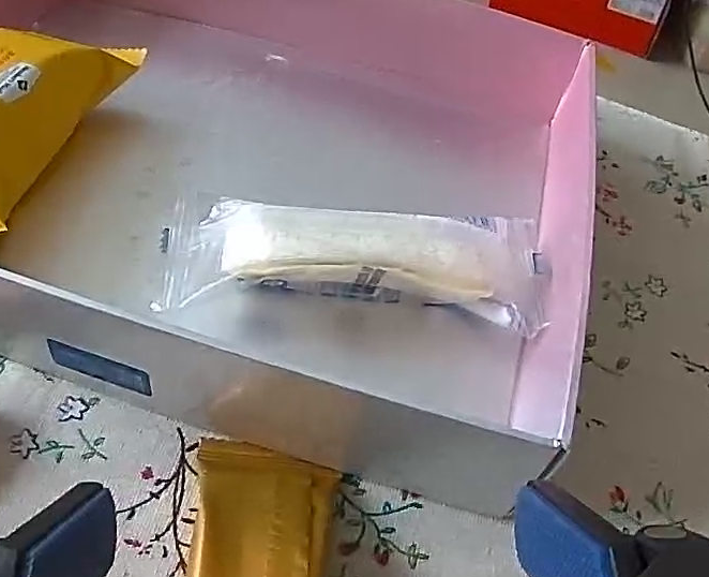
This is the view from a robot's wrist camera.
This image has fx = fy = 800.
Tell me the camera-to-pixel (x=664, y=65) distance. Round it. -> 99 centimeters
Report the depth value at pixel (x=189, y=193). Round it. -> 29 centimeters
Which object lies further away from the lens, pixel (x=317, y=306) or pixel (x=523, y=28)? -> pixel (x=523, y=28)
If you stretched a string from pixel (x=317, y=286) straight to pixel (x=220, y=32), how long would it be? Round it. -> 16 centimeters
